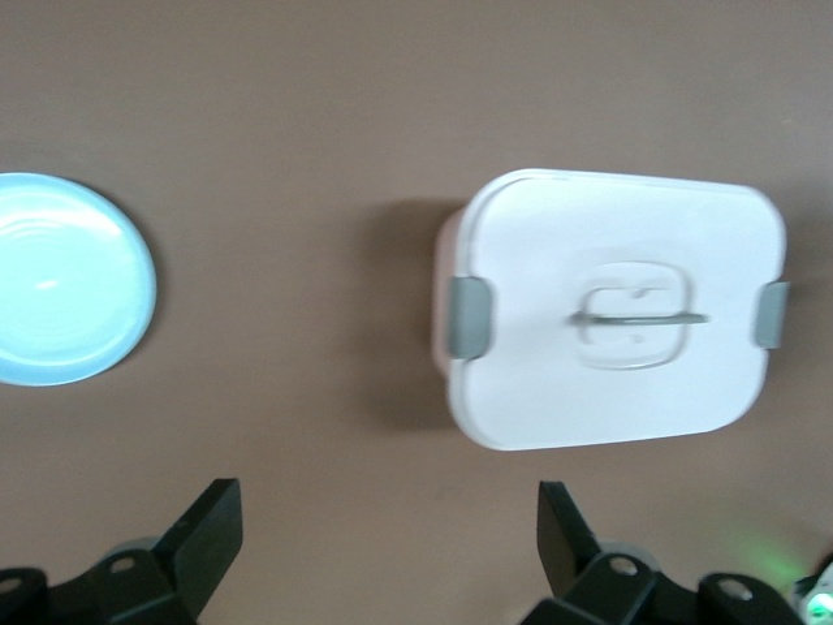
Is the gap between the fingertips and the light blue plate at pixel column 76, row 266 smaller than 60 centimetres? Yes
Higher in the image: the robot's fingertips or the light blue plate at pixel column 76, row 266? The light blue plate at pixel column 76, row 266
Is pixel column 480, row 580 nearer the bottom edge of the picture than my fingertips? Yes
